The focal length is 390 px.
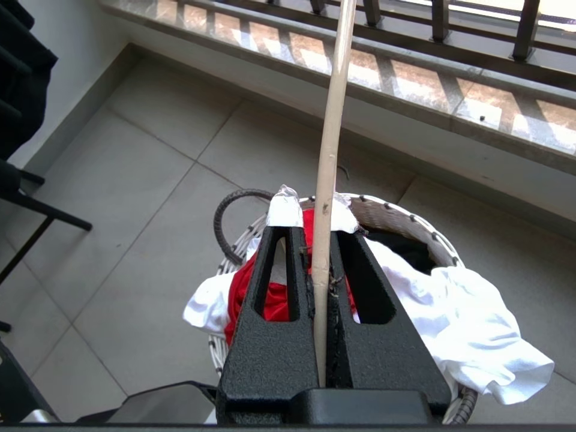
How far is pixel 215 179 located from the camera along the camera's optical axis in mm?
1111

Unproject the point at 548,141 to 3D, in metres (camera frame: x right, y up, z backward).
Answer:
(0.353, 0.102, -0.536)

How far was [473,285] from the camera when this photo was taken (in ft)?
1.379

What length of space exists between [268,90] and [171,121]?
0.437 metres

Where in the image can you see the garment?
(241, 288)

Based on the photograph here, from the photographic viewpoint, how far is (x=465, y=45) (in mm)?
598

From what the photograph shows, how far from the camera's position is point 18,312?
1.203 metres

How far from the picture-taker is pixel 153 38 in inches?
47.44

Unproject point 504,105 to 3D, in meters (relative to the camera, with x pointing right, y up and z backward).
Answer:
(0.316, 0.160, -0.574)

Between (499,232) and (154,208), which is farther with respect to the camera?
(154,208)

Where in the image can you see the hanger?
[330,138]

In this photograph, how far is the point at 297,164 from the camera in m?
1.023

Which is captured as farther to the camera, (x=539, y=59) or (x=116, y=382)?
(x=116, y=382)

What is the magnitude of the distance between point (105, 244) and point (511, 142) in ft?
3.565

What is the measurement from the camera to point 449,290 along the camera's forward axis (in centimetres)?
43.1

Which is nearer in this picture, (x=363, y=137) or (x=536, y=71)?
(x=536, y=71)

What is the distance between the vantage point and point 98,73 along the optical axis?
4.559 feet

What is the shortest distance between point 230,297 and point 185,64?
0.989 meters

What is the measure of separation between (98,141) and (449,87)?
1.219 meters
